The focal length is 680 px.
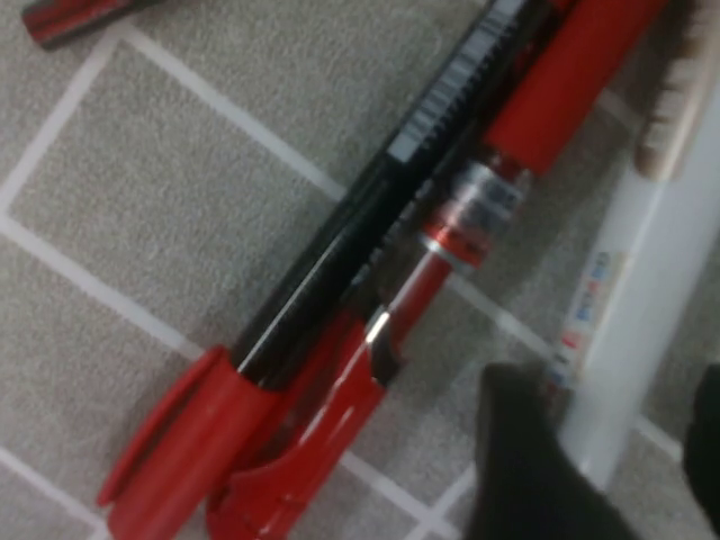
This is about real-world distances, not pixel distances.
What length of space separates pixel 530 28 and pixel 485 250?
3.7 cm

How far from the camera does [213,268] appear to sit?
0.423ft

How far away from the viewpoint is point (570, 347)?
115 millimetres

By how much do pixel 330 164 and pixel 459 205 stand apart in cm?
2.5

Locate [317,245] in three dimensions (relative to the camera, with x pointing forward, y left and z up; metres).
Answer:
(0.120, 0.006, 0.006)

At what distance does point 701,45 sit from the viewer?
108 mm

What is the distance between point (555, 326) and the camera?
5.12 inches

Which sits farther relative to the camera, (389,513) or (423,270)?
(389,513)

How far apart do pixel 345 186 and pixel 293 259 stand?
0.02 meters

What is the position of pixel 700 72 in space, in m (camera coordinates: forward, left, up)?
(0.108, -0.055, 0.032)

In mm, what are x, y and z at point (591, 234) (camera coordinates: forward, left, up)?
(126, -44, 8)

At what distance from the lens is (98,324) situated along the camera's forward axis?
13.2cm

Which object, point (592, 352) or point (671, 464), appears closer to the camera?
point (592, 352)

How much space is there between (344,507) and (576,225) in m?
0.07

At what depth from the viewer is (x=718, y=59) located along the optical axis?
4.20 inches

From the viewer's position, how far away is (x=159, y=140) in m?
0.12

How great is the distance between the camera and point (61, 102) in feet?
0.40

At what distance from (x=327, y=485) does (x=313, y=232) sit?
5.3cm

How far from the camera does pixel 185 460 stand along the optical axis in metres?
0.12

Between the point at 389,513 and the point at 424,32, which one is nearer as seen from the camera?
the point at 424,32
